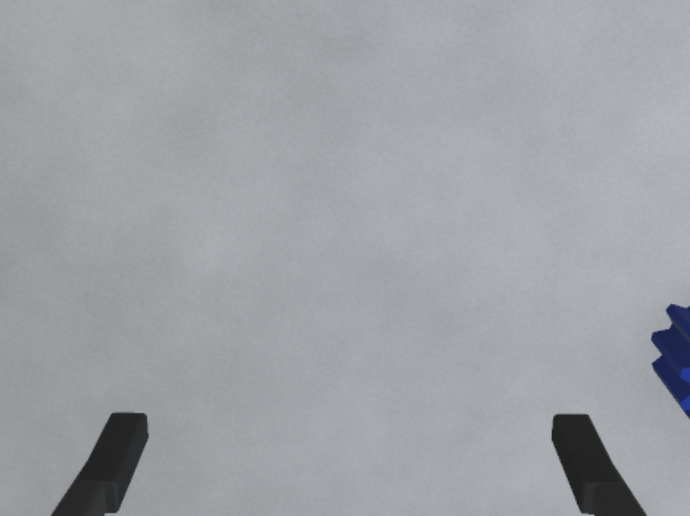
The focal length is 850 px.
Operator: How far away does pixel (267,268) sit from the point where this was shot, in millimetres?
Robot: 219 millimetres
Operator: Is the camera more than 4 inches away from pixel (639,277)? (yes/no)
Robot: yes
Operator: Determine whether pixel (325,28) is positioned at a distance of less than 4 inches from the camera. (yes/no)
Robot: no
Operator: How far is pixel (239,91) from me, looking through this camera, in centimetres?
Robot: 20.4 centimetres
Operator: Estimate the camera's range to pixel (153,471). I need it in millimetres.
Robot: 239 millimetres
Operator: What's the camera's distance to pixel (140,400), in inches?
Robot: 9.1 inches
